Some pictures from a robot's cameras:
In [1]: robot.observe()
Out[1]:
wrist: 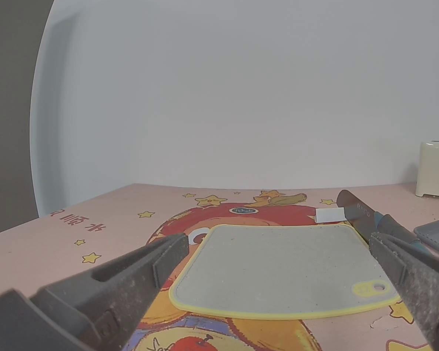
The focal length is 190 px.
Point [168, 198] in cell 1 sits 558mm from the camera.
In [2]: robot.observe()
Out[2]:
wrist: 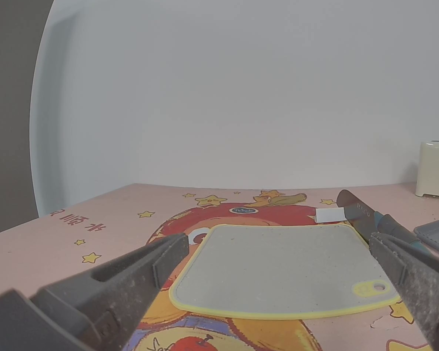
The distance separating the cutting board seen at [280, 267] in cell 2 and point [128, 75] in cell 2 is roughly 769mm.
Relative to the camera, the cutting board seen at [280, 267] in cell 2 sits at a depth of 234mm.
